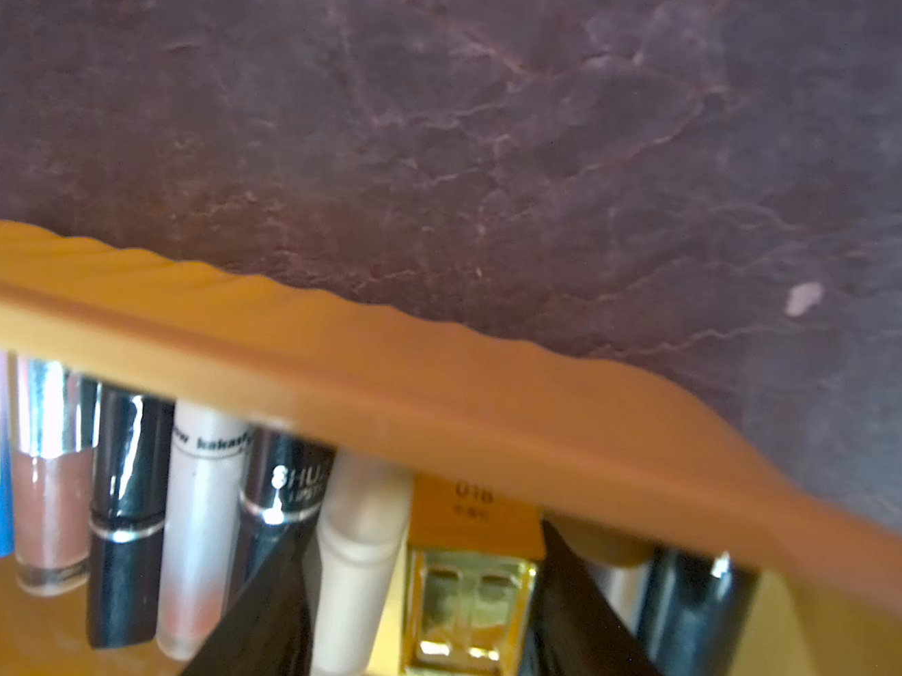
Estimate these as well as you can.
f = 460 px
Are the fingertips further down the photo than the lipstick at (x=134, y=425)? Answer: yes
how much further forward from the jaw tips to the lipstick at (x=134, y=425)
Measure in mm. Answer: 23
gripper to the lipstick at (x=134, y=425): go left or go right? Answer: left
